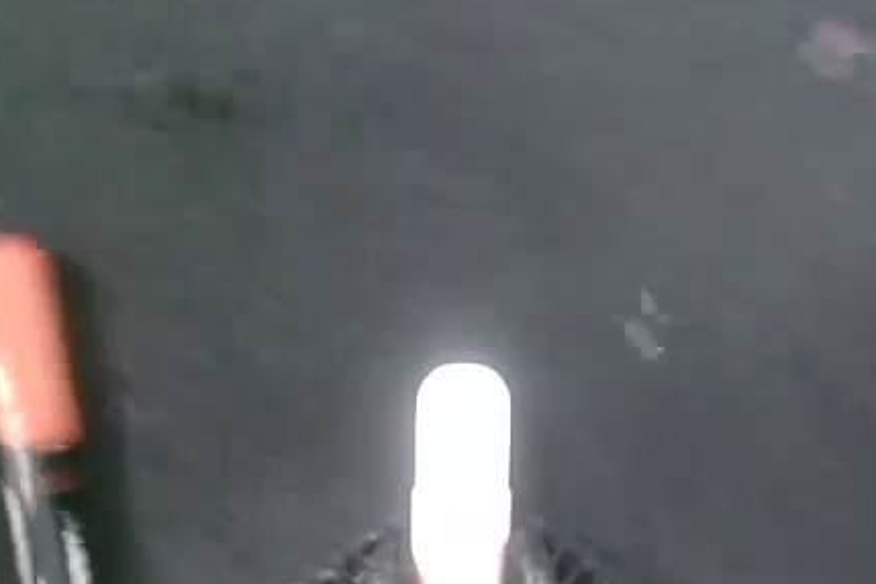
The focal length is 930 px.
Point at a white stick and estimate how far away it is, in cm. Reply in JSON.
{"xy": [462, 448], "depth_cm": 12.3}
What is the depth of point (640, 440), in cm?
12.6
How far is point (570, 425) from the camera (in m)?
0.126
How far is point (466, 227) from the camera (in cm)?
11.8
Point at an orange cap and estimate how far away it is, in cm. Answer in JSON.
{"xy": [23, 364], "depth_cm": 11.5}
